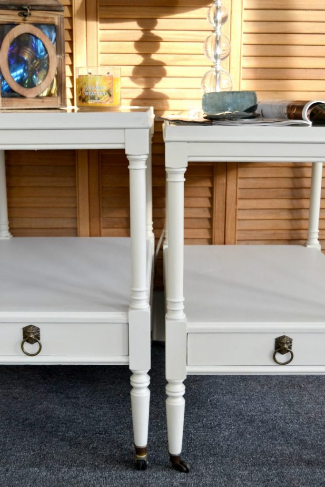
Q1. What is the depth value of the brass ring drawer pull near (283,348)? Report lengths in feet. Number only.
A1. 5.5

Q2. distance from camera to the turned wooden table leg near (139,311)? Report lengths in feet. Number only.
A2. 5.5

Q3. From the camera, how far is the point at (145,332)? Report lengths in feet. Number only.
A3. 5.6

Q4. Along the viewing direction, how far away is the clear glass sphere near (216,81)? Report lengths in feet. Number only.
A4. 6.6

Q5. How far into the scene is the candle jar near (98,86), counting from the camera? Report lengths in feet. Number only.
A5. 6.0

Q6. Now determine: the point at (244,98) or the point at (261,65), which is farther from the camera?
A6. point at (261,65)

